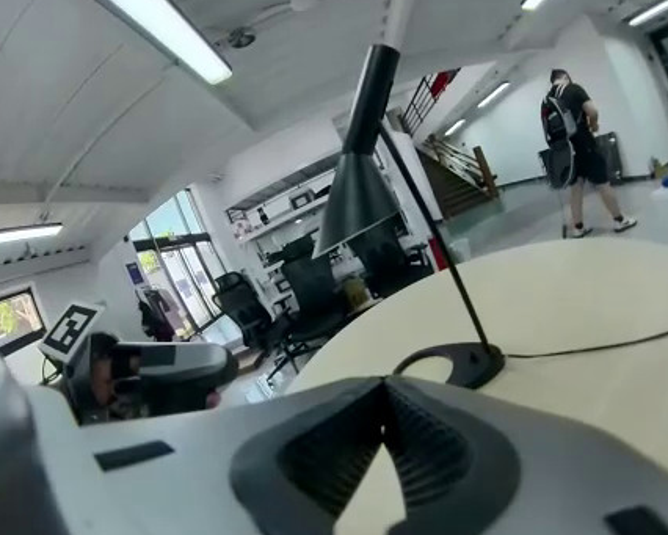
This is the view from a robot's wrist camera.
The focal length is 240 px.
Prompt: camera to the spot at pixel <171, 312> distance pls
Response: 4.444 m or so.

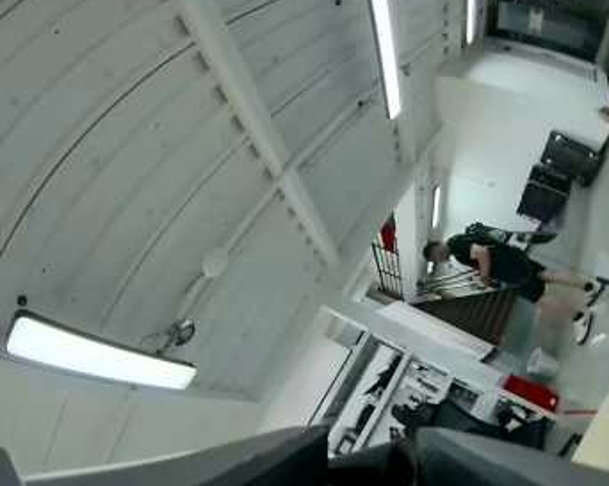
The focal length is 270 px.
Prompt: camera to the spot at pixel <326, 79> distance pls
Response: 2.304 m or so.

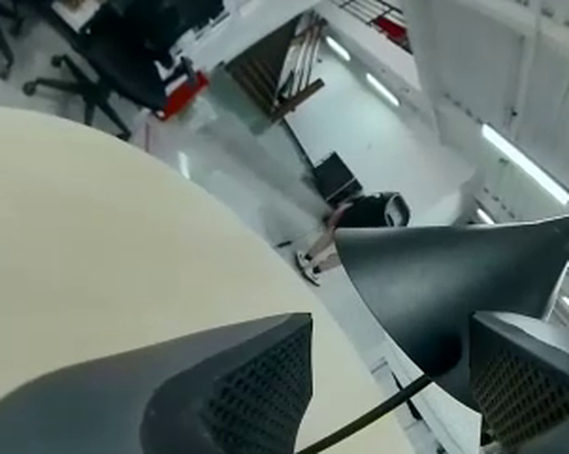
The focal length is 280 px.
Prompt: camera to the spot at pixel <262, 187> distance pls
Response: 3.650 m or so.

